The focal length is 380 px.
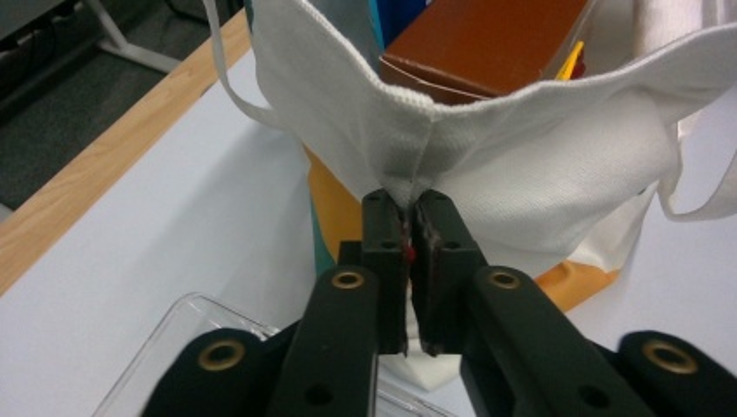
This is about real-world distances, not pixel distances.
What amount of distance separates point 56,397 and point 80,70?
68.13 inches

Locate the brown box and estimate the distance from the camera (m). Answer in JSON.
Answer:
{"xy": [496, 44], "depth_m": 0.120}

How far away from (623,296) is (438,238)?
0.21 meters

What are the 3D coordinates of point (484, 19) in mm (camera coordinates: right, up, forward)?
(40, 64, 127)

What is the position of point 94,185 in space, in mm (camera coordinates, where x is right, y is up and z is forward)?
(-254, 21, 349)

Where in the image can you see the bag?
(485, 148)

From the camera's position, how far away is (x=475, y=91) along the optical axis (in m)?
0.10

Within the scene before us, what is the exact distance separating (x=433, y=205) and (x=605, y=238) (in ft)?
0.61

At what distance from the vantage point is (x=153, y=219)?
29.8cm

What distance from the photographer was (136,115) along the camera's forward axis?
399mm

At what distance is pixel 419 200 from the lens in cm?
10.2

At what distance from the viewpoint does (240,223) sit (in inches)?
11.32

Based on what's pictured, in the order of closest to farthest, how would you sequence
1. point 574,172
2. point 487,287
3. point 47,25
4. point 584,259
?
1. point 487,287
2. point 574,172
3. point 584,259
4. point 47,25

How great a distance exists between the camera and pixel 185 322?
0.817 feet

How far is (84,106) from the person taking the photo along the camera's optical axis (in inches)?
54.14

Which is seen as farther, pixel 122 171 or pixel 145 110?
pixel 145 110

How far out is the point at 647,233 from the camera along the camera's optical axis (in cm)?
25.2

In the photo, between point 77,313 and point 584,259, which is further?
point 77,313

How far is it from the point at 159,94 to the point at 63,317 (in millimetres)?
256
